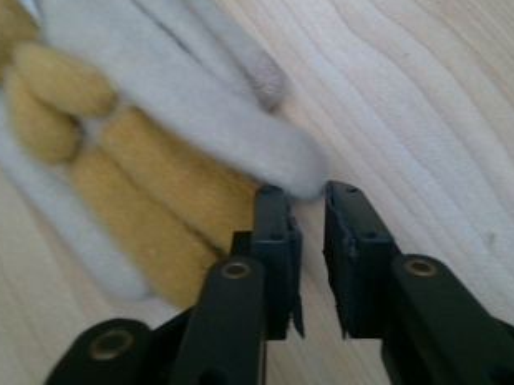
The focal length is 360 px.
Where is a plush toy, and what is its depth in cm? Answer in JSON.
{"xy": [126, 130], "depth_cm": 11.5}
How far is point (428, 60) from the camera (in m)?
0.14
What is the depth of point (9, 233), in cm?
13.6
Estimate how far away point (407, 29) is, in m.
0.14
